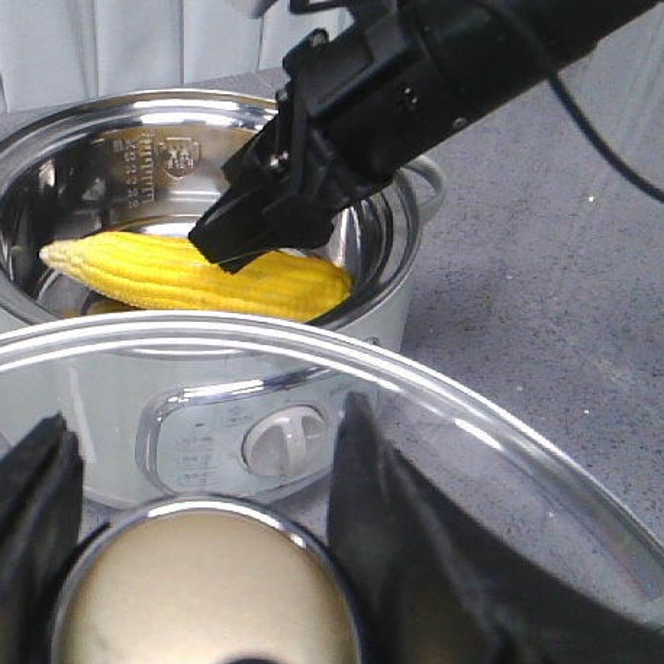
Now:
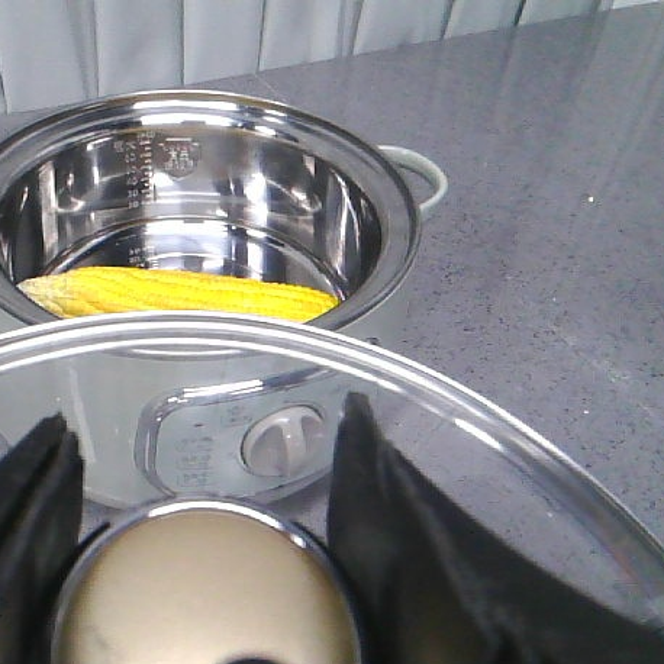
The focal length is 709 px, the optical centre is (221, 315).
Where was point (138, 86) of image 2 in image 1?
[138, 85]
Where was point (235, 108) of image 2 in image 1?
[235, 107]
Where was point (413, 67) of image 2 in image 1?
hidden
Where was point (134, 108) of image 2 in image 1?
[134, 107]
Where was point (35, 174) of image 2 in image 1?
[35, 173]
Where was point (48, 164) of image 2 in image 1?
[48, 163]
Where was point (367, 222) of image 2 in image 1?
[368, 222]
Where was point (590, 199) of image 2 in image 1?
[590, 199]
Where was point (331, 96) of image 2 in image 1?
hidden
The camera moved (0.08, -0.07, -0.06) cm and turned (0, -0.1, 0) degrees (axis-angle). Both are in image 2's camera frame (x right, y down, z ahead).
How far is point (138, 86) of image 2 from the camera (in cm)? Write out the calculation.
In image 1: (138, 85)
Lens distortion: small
Without the rotation = (138, 85) rotated by (0, 0.1, 0) degrees = (139, 85)
Shift in x = 139 − 138 = 1 px, too small to triangulate
Depth ≈ 75.5 cm
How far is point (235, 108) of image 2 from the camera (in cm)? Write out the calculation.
In image 1: (235, 107)
Lens distortion: small
Without the rotation = (235, 107) rotated by (0, 0.1, 0) degrees = (236, 107)
Shift in x = 236 − 235 = 1 px, too small to triangulate
Depth ≈ 44.4 cm
